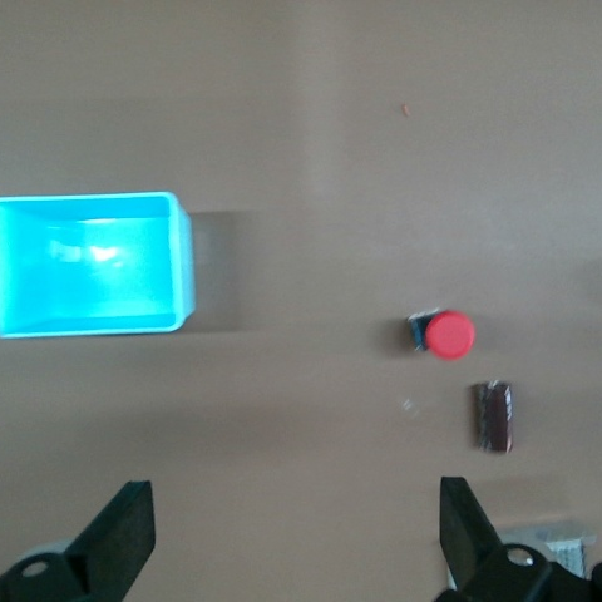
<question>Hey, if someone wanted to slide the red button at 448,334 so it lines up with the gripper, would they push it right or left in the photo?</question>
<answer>Left.</answer>
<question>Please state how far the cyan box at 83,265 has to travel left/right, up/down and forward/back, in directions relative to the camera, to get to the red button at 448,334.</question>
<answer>318 mm to the right, 59 mm down, 62 mm back.</answer>
